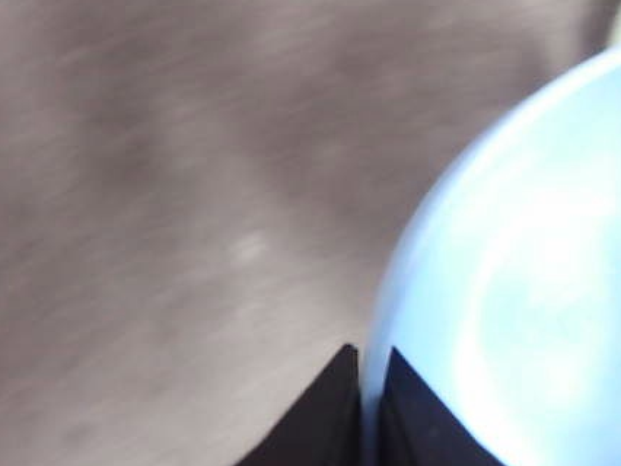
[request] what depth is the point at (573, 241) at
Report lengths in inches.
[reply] 5.9
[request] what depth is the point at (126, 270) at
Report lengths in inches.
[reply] 10.0
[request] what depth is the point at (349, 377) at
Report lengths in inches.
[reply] 4.2
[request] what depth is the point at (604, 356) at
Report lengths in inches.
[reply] 6.1
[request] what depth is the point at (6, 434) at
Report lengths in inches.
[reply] 9.5
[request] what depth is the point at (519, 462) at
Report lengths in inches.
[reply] 6.0
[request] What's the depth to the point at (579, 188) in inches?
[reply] 5.6
